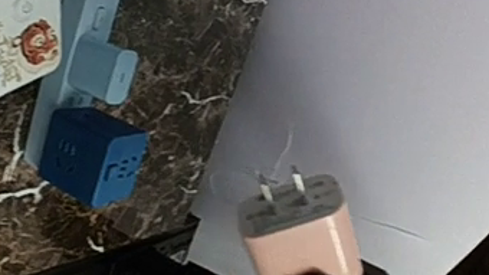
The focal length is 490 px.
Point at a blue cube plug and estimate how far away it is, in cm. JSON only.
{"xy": [92, 150], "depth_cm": 35.9}
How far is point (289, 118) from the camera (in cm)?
87.0
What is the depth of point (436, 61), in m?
0.78
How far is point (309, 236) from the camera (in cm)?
17.1
